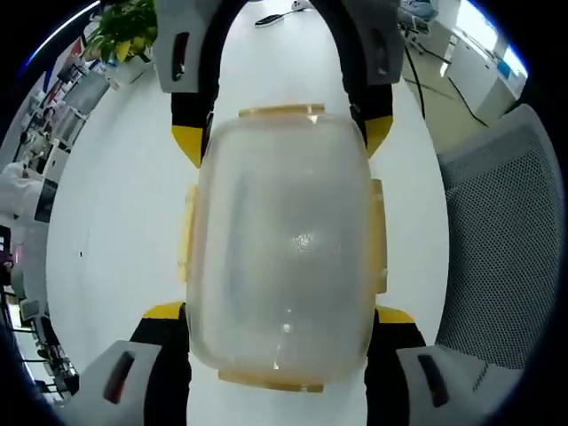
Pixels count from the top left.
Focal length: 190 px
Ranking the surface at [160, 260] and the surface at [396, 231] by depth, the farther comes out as the surface at [160, 260].
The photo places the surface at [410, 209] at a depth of 15.7 cm.
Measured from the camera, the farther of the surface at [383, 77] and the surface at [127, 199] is the surface at [127, 199].
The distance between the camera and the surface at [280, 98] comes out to 21.1 cm.
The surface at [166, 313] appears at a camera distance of 7.8 cm.
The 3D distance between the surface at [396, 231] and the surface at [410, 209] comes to 3.0 cm.
